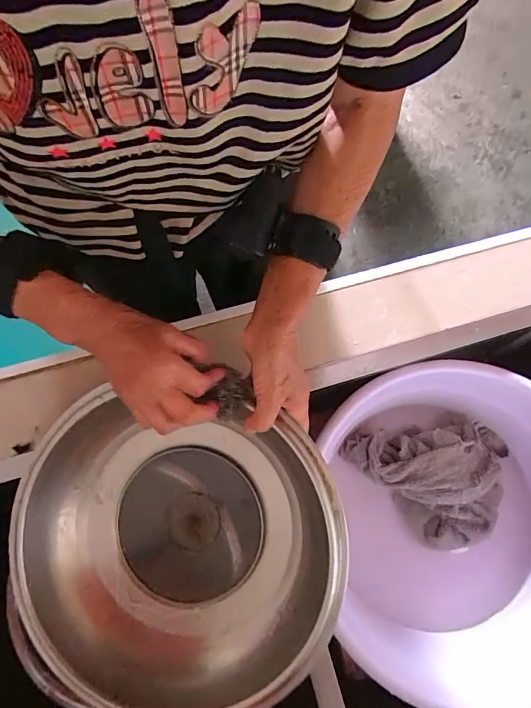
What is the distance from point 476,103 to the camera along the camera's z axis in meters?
1.382

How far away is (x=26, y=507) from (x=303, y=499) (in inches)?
10.83

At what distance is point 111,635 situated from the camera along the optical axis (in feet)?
1.326

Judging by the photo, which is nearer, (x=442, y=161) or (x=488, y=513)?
(x=488, y=513)

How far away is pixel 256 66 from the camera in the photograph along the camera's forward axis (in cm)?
23.8

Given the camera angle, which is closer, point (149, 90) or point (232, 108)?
point (149, 90)

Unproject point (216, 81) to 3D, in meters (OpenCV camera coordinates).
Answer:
(-0.028, -0.154, 0.233)

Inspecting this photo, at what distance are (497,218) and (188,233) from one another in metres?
1.243

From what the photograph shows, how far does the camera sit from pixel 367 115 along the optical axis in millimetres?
313

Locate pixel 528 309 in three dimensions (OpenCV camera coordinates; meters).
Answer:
(0.317, -0.054, 0.497)

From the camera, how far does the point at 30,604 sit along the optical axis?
394 mm

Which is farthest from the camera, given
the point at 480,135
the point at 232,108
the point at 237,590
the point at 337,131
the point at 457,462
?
the point at 480,135

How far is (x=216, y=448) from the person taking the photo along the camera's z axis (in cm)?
45.5

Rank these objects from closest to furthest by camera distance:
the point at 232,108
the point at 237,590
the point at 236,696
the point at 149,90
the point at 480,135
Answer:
the point at 149,90 → the point at 232,108 → the point at 236,696 → the point at 237,590 → the point at 480,135

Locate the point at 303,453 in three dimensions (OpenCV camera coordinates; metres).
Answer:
(0.035, 0.092, 0.382)

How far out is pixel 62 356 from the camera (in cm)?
47.3

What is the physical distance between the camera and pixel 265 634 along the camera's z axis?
0.396 metres

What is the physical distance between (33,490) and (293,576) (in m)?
0.273

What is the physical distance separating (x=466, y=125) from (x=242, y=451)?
145.1 centimetres

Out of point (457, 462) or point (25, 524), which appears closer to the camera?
point (25, 524)

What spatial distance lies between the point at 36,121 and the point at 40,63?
0.041m

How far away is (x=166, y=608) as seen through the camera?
44.2cm

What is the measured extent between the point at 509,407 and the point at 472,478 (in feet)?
0.344
